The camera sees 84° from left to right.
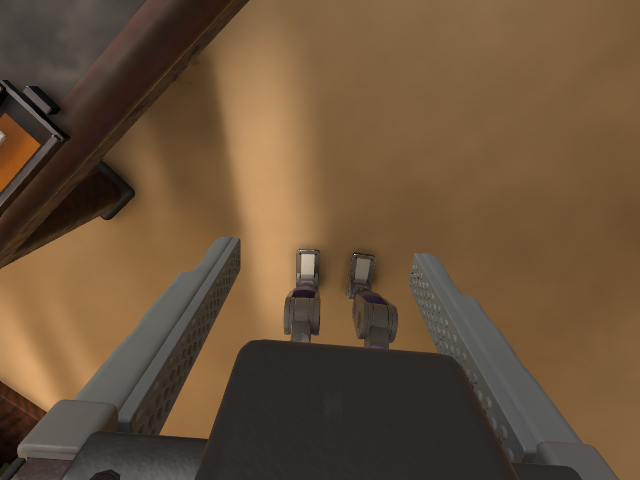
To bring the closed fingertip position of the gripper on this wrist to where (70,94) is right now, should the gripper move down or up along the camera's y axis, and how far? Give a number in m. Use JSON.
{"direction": "up", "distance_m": 0.162}

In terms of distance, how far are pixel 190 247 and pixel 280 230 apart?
342 millimetres

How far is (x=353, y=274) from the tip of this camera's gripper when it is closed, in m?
1.149

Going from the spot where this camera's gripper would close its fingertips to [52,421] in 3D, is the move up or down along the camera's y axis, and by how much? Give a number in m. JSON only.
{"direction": "down", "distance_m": 0.024}

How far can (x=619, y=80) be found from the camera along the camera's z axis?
1.067 metres

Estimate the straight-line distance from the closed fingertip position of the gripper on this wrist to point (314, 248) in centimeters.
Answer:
112.6

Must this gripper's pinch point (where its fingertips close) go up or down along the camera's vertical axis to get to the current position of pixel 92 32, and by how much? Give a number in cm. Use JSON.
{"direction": "up", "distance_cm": 21.4}

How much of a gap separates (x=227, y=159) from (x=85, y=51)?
2.722 feet

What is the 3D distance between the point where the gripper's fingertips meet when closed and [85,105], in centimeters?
35.9

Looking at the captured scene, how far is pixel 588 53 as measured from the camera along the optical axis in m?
1.041

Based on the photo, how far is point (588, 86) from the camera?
1075mm

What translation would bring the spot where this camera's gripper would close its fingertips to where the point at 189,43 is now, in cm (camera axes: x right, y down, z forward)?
(-14.1, -21.7, 20.4)

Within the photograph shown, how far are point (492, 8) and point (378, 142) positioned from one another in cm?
47.6

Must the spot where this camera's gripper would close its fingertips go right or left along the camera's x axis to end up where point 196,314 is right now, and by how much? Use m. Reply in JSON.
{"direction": "left", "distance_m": 0.041}

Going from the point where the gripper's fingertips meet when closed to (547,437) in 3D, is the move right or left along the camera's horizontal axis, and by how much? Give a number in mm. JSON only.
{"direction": "right", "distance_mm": 46}

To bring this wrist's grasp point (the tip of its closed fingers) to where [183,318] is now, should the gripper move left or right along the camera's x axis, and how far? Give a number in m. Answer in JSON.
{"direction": "left", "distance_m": 0.043}

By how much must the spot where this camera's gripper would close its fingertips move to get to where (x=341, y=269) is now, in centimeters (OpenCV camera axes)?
(7.8, 10.1, 115.7)

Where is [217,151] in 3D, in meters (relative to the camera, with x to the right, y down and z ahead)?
(-0.339, -0.292, 1.167)

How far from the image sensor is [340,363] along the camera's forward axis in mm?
46

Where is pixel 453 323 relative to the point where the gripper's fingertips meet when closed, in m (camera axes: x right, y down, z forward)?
(0.040, 0.017, -0.054)
